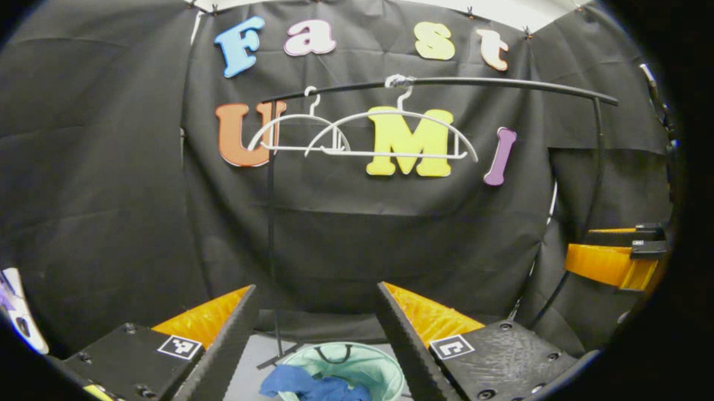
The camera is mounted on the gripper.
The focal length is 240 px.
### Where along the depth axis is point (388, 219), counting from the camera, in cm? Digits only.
93.6

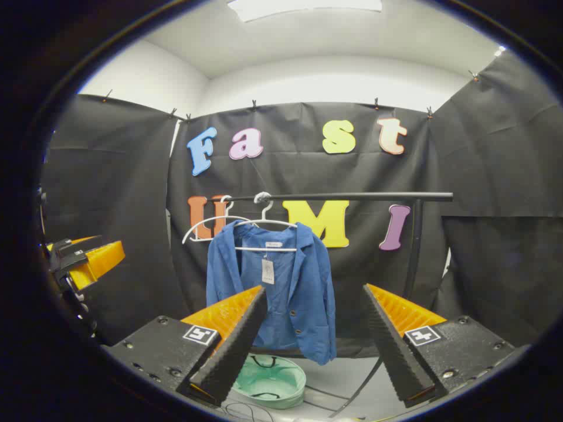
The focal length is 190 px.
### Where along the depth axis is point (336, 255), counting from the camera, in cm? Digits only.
93.5

